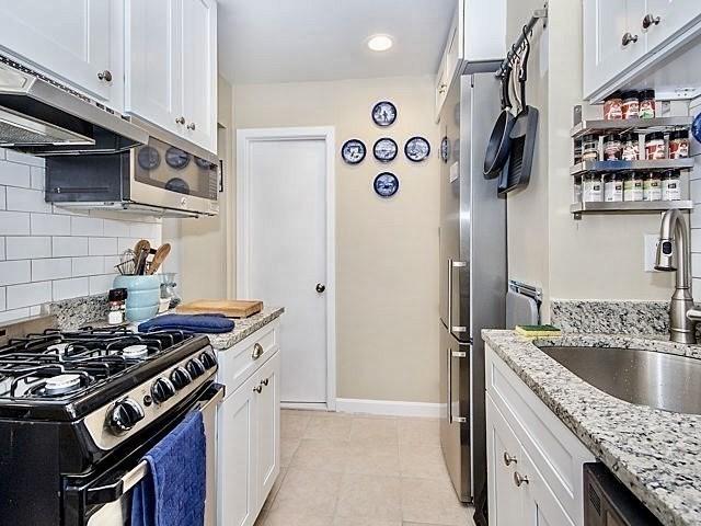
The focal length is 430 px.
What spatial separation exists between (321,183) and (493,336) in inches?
89.1

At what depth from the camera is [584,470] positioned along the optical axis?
0.74 m

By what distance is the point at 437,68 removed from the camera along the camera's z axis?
3.07 m

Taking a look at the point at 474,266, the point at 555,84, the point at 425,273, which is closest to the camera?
the point at 555,84

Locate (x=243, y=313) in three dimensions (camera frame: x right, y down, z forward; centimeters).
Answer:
(-48, 23, 195)

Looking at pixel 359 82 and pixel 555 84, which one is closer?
pixel 555 84

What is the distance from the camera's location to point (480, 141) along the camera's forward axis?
2037 millimetres

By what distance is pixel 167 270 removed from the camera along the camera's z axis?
2.65m

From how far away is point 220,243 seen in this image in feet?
10.6

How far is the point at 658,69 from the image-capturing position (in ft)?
4.02

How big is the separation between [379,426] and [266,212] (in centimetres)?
184

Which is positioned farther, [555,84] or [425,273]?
[425,273]

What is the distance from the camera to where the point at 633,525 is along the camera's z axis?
58 centimetres

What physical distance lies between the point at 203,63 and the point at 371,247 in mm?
1696

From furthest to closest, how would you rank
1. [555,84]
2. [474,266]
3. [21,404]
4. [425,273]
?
[425,273] > [474,266] > [555,84] > [21,404]

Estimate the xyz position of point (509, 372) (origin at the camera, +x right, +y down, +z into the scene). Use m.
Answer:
(0.46, 0.31, 1.24)

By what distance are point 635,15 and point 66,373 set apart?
5.62 feet

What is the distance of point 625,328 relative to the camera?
1475 mm

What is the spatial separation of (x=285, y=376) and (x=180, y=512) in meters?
2.39

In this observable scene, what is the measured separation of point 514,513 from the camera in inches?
46.2

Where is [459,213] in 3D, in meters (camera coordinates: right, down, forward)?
(0.53, -0.24, 2.11)

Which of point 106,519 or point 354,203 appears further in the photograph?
point 354,203

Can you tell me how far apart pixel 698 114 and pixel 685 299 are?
1.86 feet
